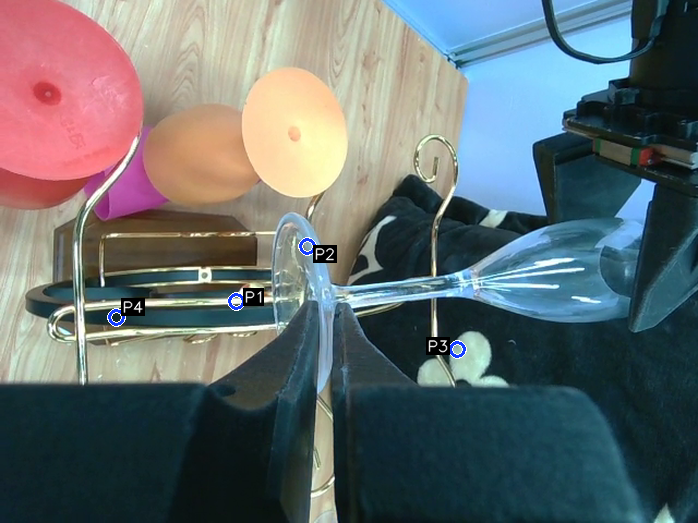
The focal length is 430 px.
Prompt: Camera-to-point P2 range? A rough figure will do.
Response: 169 mm

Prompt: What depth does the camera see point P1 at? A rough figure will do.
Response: 225 mm

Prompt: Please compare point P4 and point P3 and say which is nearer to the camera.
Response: Point P4

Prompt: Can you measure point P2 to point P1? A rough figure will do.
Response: 75 mm

